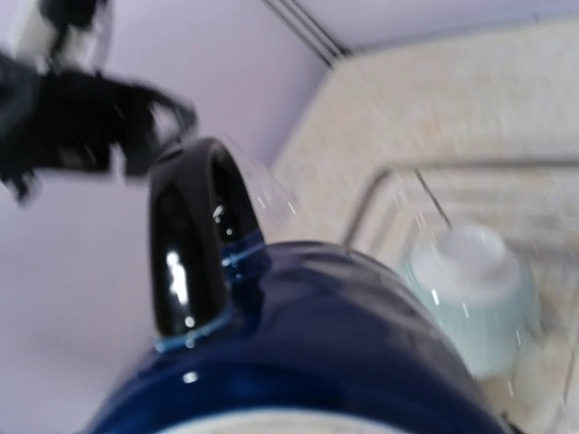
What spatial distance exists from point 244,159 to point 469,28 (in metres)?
0.372

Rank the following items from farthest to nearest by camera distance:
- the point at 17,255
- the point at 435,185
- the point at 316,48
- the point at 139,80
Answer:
the point at 316,48
the point at 139,80
the point at 17,255
the point at 435,185

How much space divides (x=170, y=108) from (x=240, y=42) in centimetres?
54.8

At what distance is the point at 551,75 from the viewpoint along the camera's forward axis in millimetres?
436

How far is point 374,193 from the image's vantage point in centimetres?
37.9

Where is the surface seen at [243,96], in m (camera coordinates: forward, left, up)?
(0.778, 0.071, 0.208)

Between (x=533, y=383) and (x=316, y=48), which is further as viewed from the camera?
(x=316, y=48)

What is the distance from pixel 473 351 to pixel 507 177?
0.220 m

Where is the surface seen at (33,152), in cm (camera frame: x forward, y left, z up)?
(25.4, 15.0, 3.9)

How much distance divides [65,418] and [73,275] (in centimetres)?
24.0

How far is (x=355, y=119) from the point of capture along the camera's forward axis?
0.663 metres

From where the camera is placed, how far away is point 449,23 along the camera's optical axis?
2.057ft

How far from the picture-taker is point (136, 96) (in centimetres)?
29.2

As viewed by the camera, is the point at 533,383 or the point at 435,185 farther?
the point at 435,185

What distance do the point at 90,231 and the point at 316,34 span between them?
0.521 meters

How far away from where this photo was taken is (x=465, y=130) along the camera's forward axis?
489mm

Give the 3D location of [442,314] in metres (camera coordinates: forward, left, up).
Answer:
(0.268, -0.096, -0.059)

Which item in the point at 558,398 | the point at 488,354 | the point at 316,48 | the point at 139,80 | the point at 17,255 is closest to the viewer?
the point at 488,354

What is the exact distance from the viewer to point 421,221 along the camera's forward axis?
1.543 feet

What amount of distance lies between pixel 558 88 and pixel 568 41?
0.232 feet

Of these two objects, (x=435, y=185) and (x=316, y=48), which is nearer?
(x=435, y=185)

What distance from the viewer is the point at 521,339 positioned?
0.260 m

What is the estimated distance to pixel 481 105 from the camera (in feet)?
1.611
